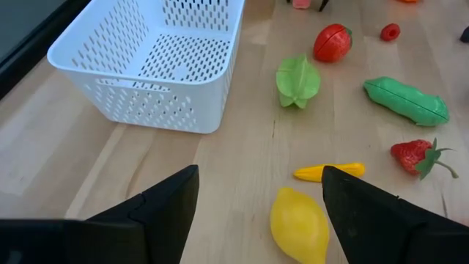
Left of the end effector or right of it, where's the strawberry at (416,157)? right
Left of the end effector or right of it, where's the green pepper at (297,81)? right
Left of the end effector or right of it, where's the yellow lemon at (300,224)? right
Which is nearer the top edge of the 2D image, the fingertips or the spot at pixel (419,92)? The spot at pixel (419,92)
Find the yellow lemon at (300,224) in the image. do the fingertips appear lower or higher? Higher
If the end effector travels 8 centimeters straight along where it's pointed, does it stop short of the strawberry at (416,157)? Yes
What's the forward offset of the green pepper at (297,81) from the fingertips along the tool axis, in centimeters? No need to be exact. 15
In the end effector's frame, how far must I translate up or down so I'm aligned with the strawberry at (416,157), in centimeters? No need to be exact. 4 down
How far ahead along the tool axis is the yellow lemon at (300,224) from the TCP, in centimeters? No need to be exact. 4
